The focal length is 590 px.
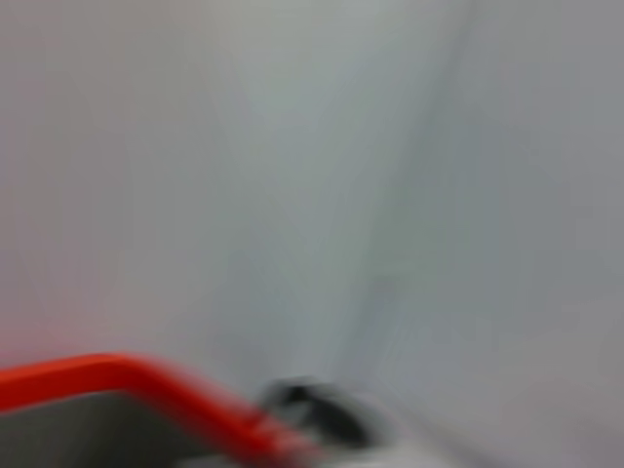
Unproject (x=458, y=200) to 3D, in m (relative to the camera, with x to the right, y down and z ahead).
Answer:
(0.206, -0.050, 0.799)

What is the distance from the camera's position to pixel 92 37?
294mm

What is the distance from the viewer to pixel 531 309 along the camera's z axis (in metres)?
0.784

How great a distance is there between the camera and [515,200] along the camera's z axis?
779 mm

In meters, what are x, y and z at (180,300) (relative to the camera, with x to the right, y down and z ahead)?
(-0.085, 0.043, 0.408)

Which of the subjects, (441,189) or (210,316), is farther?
(441,189)

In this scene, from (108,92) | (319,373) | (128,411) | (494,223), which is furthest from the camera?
(494,223)

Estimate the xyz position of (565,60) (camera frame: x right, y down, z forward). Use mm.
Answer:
(318, -216, 732)

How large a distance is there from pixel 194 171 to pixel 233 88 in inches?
2.24

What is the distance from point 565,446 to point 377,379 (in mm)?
254

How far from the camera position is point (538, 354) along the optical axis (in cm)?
78.7

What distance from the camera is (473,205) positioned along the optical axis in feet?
2.643

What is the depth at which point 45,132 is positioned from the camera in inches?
11.48

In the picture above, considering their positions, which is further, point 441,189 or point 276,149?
point 441,189

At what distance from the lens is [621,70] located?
2.337ft

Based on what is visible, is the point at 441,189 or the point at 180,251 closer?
the point at 180,251

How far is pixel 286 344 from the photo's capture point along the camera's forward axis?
1.826 feet

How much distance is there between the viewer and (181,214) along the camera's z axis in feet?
1.236

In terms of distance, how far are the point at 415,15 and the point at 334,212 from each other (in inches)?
7.41

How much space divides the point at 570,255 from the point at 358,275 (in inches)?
12.18

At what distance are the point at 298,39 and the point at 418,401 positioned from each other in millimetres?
621

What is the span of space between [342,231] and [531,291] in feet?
1.163

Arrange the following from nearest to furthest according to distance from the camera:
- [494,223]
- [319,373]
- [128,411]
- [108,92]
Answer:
[108,92] → [128,411] → [319,373] → [494,223]
